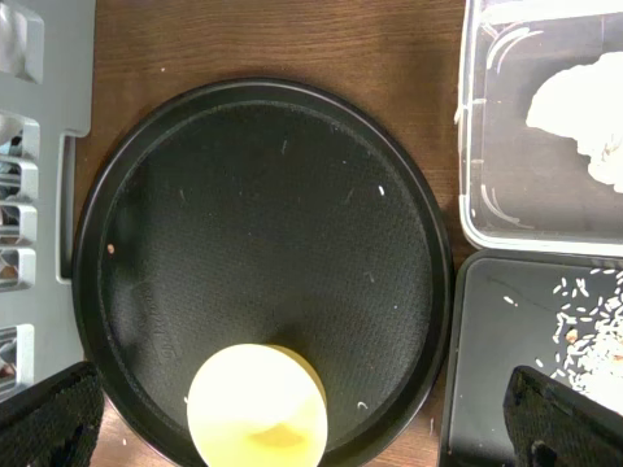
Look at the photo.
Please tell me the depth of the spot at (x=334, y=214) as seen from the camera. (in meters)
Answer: 0.365
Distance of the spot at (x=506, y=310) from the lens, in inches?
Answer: 12.9
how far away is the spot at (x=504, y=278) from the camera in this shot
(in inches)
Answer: 13.0
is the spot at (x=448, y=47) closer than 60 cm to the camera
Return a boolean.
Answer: true
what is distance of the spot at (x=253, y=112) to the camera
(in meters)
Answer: 0.386
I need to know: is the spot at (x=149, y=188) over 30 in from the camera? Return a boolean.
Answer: false
